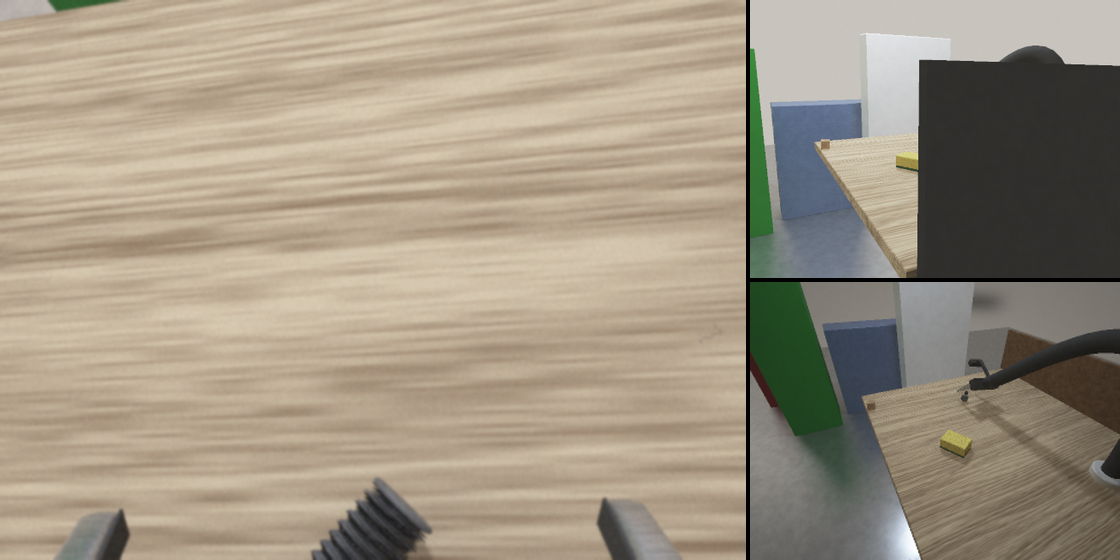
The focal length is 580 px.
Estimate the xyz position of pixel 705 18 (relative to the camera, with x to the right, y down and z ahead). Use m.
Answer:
(0.097, -0.076, 0.170)

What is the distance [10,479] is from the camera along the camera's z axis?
15.0 cm

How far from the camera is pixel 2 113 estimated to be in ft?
0.678

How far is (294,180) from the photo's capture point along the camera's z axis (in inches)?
6.79

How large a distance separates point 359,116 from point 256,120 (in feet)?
0.111

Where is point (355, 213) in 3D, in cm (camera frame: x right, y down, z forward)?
(-0.5, -1.9, 16.4)

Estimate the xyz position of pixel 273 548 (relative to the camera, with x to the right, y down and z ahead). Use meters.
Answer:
(-0.023, 0.061, 0.132)

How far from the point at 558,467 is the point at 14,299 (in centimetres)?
15.9

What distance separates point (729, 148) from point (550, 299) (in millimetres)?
63

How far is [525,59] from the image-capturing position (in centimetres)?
17.5

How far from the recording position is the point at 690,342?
0.134 m

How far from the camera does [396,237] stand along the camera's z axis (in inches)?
6.25

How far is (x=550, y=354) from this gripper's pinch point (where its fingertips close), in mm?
60

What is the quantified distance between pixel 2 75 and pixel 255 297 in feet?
0.470

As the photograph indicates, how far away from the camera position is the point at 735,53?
0.163m

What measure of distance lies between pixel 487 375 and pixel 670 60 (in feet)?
0.349

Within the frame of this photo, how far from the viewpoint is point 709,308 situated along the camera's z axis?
0.137 metres

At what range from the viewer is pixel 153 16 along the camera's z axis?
0.699 ft

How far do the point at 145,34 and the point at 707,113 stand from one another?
0.186 metres
